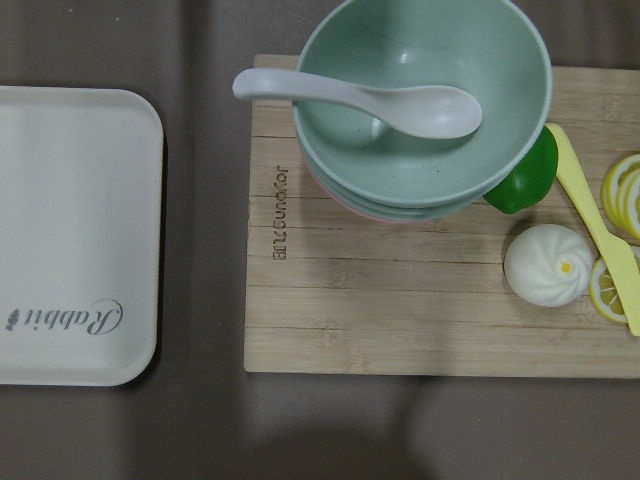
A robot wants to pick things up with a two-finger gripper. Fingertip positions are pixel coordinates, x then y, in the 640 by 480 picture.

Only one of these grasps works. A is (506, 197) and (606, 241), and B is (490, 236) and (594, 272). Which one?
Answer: B

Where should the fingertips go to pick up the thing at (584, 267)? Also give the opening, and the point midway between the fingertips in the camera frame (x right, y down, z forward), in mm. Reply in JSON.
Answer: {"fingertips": [[534, 317], [544, 210]], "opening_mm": 81, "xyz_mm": [164, 19, 347]}

